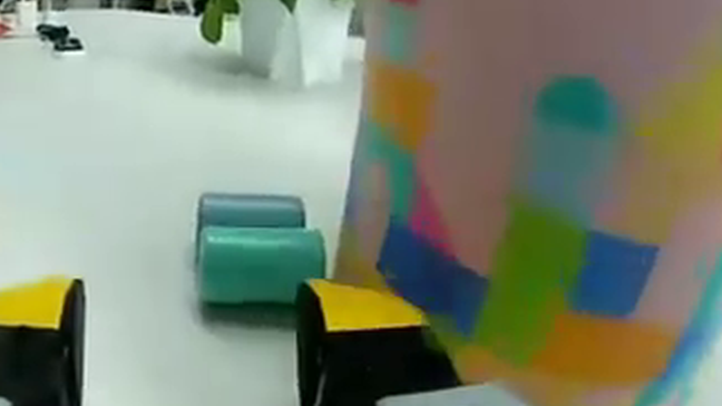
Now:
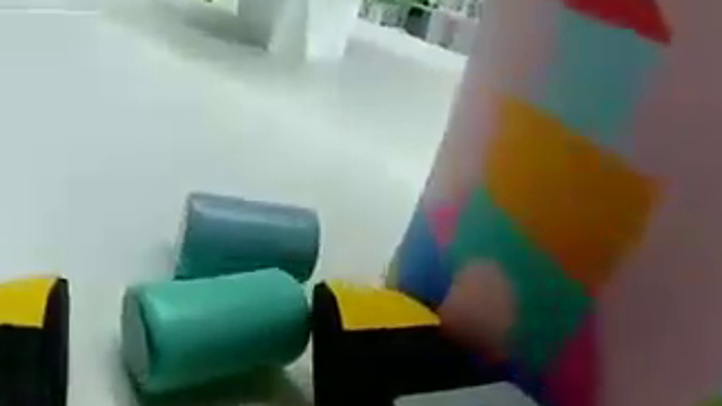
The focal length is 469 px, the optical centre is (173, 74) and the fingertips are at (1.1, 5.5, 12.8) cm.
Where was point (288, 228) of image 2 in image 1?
[279, 210]
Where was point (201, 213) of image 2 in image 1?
[211, 206]
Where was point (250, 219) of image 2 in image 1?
[249, 207]
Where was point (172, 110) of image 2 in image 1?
[188, 133]
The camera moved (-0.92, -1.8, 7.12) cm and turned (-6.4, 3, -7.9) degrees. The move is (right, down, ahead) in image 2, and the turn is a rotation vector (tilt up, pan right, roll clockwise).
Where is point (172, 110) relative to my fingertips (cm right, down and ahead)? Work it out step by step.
Same point in image 1: (188, 133)
Lens distortion: small
Without the rotation = (188, 133) rotated by (6.4, -3, 7.9) degrees = (159, 80)
Disparity in y = 80 - 110 = -30 px
Pixels from centre = 80 - 74 = 6 px
Depth = (focal length * move down - pixels from centre * move ahead) / disparity = (469 * (-1.8) - 6 * 7.12) / (-30) = (-844.2 - 42.72) / (-30) = -886.92 / (-30) = 29.6 cm
Right of the camera = (x - centre x) * depth / focal length = (172 - 173) * 29.6 / 469 = -0.1 cm
Down from the camera = (y - centre y) * depth / focal length = (110 - 74) * 29.6 / 469 = 2.3 cm
Offset = (right, down, depth) - fingertips = (-0.1, 2.3, 29.6) - (1.1, 5.5, 12.8) = (-1.2, -3.2, 16.8) cm
Between the fingers? no
